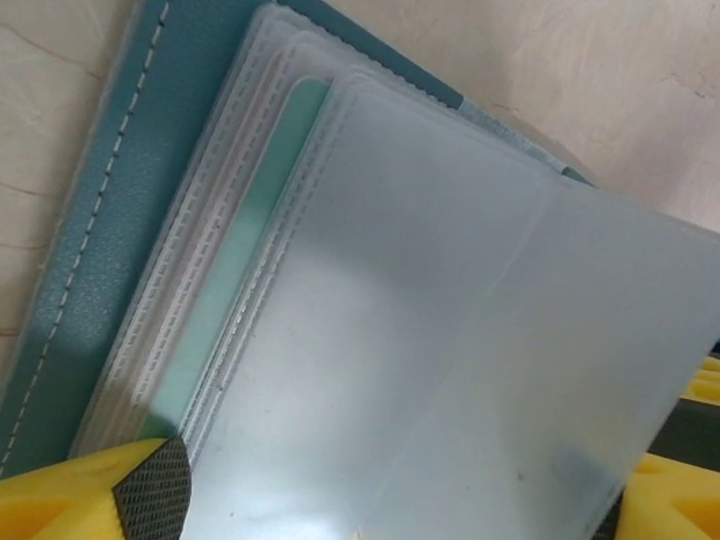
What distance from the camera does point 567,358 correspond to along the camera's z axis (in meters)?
0.09

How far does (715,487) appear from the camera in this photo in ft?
0.23

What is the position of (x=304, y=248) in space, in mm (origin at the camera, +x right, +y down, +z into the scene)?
(-9, -4, 90)

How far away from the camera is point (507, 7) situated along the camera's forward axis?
10.3 centimetres

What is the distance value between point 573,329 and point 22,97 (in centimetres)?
8.6

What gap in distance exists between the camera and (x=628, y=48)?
0.431ft

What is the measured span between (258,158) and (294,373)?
0.140ft

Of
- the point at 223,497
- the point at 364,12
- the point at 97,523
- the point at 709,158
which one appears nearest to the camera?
the point at 97,523

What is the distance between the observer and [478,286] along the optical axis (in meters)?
0.11

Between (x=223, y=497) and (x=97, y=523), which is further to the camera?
(x=223, y=497)

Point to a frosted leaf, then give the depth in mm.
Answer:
[522,386], 95 mm

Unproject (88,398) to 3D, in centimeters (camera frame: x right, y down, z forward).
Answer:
(-4.4, 2.1, 8.7)

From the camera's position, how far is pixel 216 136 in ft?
0.25

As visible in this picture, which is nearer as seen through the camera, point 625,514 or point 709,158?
point 625,514

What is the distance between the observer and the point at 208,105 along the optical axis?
7.6cm

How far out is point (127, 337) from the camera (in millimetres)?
85

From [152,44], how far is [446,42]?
5.3 centimetres
